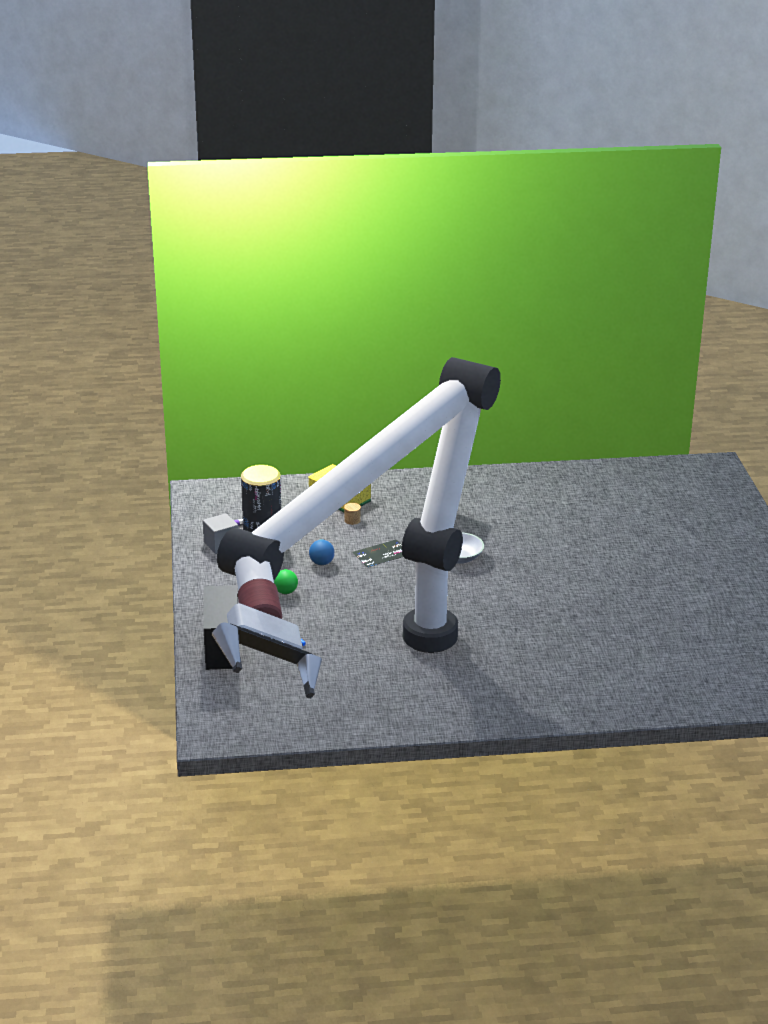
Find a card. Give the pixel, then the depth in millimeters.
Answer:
[380,553], 2967 millimeters

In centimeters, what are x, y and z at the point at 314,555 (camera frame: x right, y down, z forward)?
(-11.4, 7.2, 291.1)

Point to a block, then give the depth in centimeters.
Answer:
[214, 616], 266.6 centimeters

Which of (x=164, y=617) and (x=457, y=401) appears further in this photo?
(x=164, y=617)

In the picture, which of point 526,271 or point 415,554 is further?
point 526,271

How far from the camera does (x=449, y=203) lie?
10.829ft

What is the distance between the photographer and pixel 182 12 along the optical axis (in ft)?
21.846

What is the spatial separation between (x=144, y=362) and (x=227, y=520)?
8.686 feet

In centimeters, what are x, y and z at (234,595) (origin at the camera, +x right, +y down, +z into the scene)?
(-23.0, 12.8, 271.7)

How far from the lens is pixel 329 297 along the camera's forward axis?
11.052 ft

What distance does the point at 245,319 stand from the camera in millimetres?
3372

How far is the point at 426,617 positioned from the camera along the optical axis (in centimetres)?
270.4

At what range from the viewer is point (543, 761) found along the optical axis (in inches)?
150.61

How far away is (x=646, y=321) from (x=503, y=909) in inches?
46.45

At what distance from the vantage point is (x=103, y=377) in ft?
17.834

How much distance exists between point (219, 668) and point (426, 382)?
1.002m

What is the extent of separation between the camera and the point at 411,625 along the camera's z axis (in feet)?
8.927

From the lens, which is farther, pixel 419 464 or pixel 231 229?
pixel 419 464

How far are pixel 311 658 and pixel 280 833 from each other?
131.8 cm
